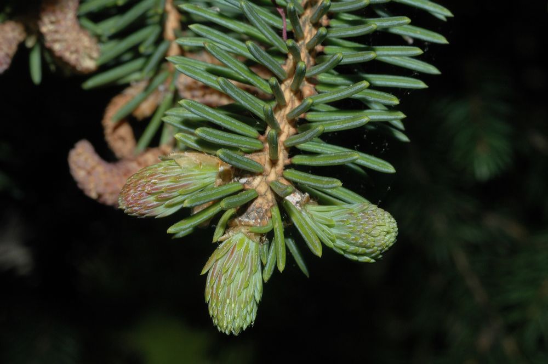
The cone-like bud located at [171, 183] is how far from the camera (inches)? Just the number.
4.4
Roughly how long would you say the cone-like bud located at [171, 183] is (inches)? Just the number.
0.7
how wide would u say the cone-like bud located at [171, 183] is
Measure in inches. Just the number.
0.3
